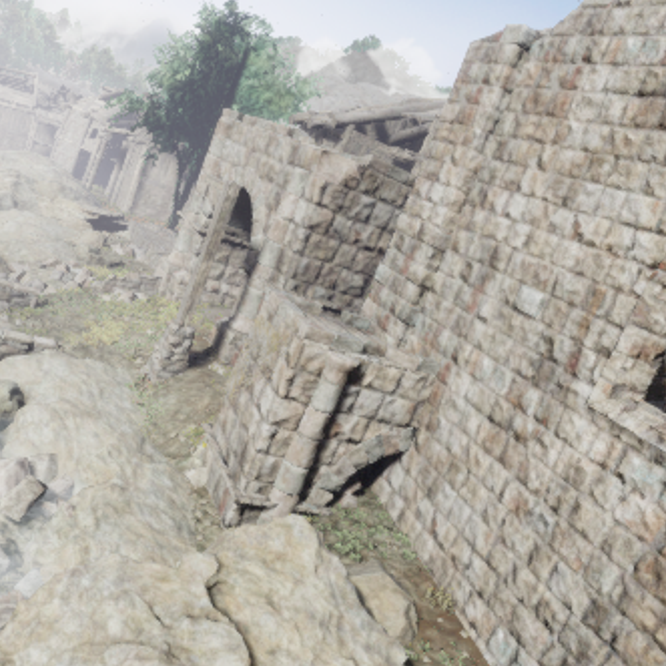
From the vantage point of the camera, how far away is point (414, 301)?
11785mm

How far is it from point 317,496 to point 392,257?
468cm

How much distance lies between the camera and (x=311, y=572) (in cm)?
736

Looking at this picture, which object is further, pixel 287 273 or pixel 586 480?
pixel 287 273

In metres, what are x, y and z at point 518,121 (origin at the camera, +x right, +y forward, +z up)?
(3.03, 10.83, 3.52)

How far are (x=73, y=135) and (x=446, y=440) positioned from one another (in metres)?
53.2

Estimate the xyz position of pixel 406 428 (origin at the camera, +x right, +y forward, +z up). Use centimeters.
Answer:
(122, 1134, -164)

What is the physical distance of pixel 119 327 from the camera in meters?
17.3

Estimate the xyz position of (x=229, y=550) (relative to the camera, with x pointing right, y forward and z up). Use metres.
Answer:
(-1.22, 7.39, -2.50)

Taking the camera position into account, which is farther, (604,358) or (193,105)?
(193,105)

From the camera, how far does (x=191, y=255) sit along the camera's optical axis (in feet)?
66.8

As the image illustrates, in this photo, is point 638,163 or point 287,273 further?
point 287,273

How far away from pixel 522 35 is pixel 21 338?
1210 centimetres

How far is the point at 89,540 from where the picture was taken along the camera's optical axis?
30.5 feet

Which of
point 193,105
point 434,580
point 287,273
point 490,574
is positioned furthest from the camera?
point 193,105

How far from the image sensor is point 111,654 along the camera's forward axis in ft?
20.7

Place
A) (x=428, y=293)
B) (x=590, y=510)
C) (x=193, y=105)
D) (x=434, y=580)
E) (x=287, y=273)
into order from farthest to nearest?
1. (x=193, y=105)
2. (x=287, y=273)
3. (x=428, y=293)
4. (x=434, y=580)
5. (x=590, y=510)

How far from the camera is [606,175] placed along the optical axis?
921 centimetres

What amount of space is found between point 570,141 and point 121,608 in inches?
345

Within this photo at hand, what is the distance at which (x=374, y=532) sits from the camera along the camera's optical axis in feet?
35.5

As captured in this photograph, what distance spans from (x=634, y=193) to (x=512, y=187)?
2192 millimetres

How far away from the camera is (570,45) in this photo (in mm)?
10244

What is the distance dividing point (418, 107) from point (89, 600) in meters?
26.3
